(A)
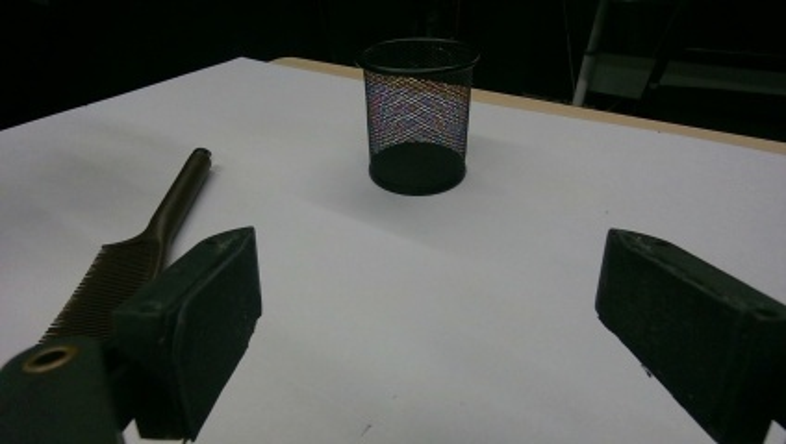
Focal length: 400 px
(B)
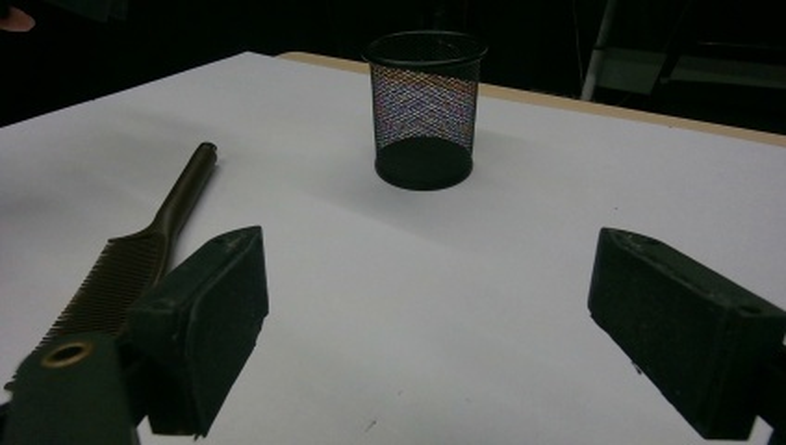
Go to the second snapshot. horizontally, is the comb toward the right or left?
left
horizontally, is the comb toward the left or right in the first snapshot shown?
left
